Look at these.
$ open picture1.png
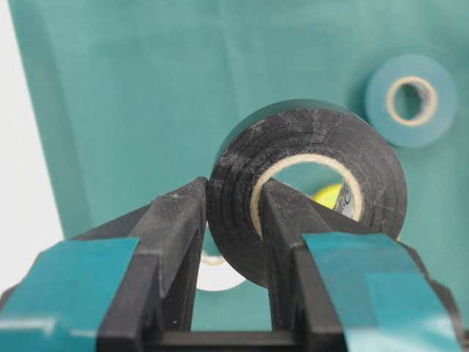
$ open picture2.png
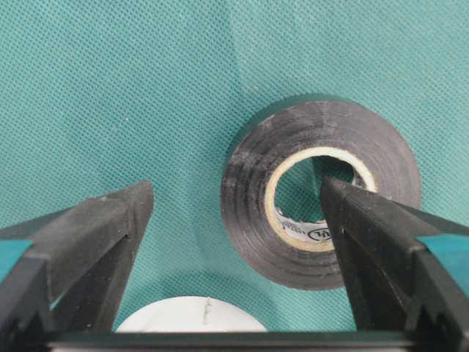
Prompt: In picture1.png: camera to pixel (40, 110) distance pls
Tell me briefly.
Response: The camera is 38.5 centimetres from pixel (40, 110).

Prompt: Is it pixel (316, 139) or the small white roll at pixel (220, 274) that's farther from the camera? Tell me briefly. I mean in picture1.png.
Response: The small white roll at pixel (220, 274).

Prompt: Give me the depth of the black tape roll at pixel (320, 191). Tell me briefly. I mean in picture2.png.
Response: Roughly 16.6 centimetres.

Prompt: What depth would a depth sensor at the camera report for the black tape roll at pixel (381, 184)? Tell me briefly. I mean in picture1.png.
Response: About 14.4 centimetres.

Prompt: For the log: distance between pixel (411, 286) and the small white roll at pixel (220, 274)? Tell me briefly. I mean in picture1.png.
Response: Estimated: 31.2 centimetres.

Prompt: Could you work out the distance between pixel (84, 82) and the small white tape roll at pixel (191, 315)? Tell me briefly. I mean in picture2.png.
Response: 9.3 centimetres or so.

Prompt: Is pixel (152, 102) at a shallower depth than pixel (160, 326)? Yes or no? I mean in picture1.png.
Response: no

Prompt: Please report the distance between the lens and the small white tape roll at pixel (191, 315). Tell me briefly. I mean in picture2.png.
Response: Approximately 17.4 centimetres.

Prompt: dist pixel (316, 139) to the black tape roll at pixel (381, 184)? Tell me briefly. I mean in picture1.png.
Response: Around 2.5 centimetres, point to point.

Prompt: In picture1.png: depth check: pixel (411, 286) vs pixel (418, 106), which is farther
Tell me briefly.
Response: Looks like pixel (418, 106).

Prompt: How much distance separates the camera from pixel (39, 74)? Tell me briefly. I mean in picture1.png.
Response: Maybe 38.3 centimetres.

